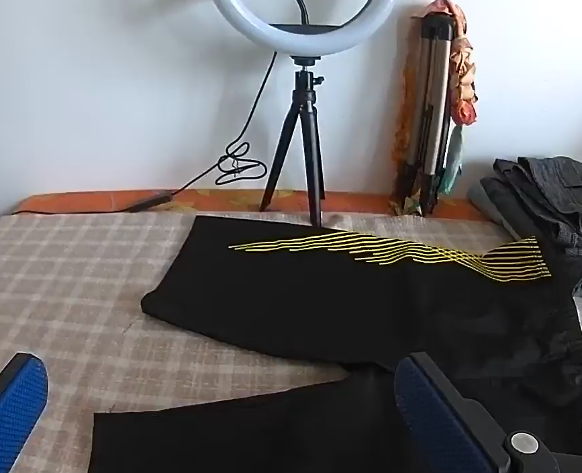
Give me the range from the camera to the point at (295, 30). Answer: 47.0 centimetres
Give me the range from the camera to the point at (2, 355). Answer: 32.2 centimetres
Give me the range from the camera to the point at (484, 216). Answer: 63.6 centimetres
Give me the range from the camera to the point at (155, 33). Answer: 52.9 centimetres
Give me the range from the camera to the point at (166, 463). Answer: 25.3 centimetres
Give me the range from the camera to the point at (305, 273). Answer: 46.6 centimetres
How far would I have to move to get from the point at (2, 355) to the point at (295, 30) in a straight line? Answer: 49.8 centimetres
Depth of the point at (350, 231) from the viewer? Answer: 56.0 centimetres
